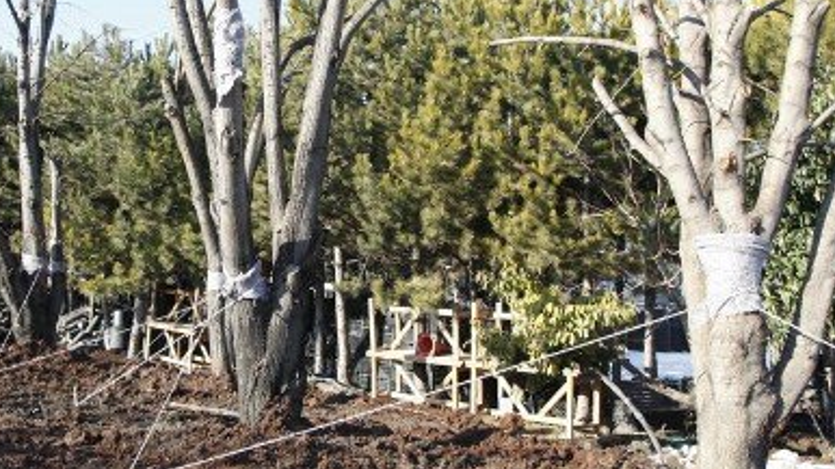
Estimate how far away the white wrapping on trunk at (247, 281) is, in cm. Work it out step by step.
Opposite edges: (222, 283), (268, 282)
True size ≈ 34.2 cm
Size in pixels = √((268 - 222)² + (283 - 282)²) = 46 px
Focal length ≈ 1100 px
Distance = focal length × true size / size in pixels = 1100 × 34.2 / 46 = 817.8 cm
